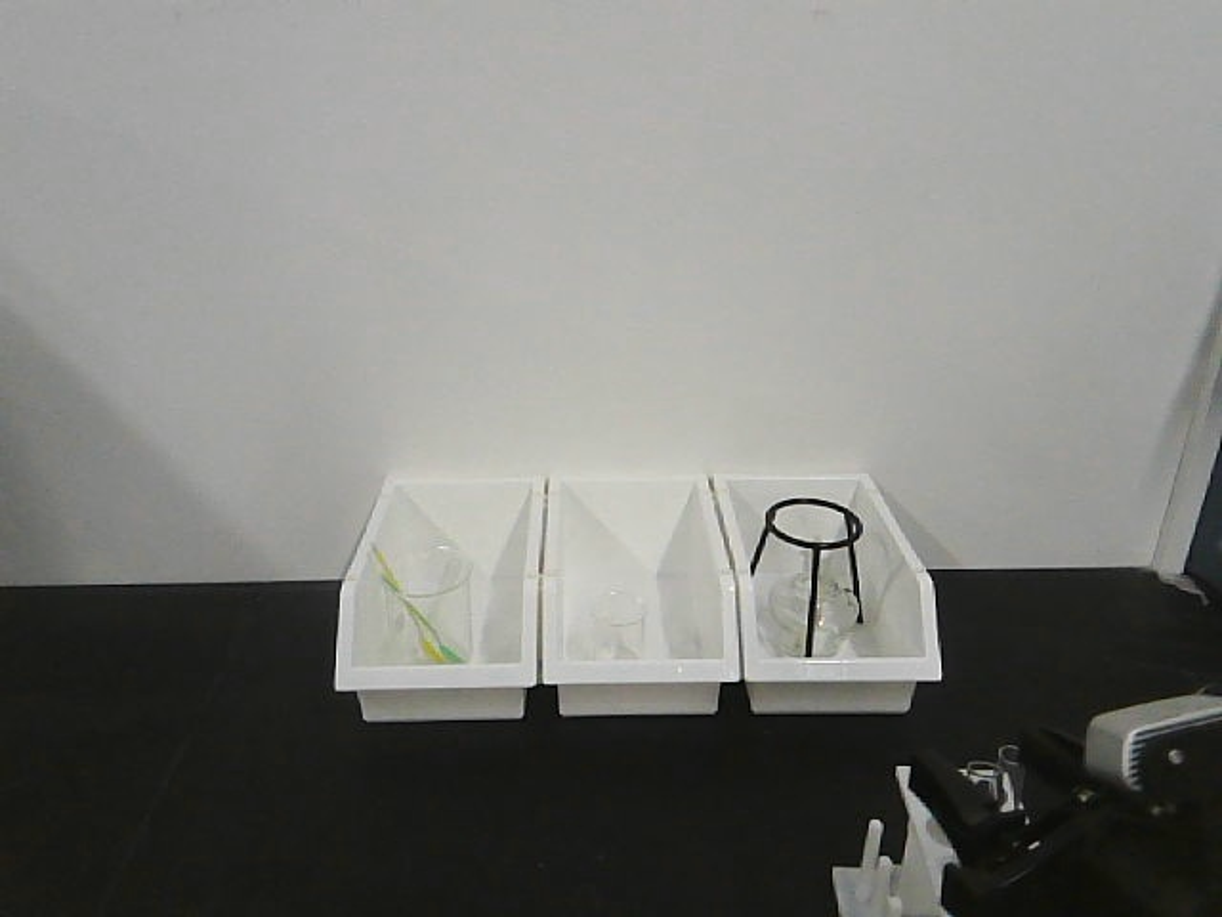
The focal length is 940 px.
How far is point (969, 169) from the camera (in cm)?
81.1
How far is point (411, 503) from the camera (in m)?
0.90
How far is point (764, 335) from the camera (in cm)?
85.7
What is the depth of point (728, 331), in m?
0.86
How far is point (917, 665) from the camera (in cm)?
74.0
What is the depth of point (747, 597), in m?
0.74
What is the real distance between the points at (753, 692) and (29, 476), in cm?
70.1
